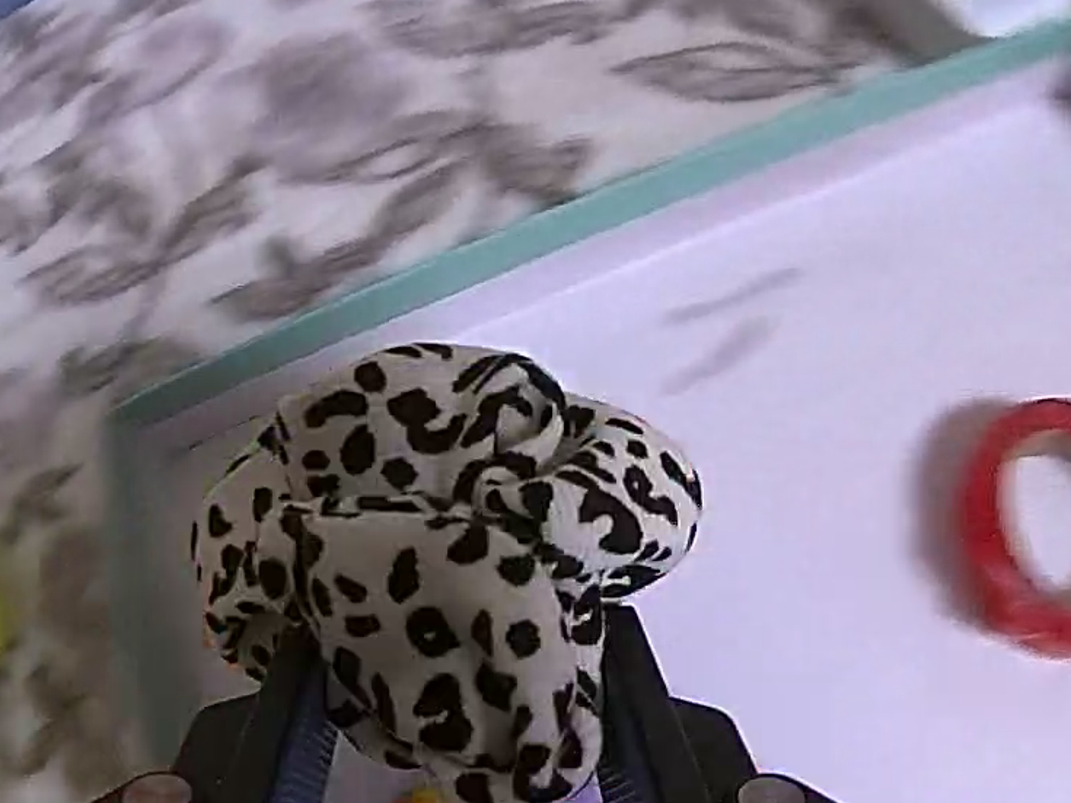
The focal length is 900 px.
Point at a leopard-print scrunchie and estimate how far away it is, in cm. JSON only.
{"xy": [464, 579], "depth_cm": 9.2}
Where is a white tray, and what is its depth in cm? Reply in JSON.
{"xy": [819, 296], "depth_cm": 20.5}
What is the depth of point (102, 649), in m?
0.229
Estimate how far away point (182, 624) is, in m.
0.223
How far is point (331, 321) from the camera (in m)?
0.214
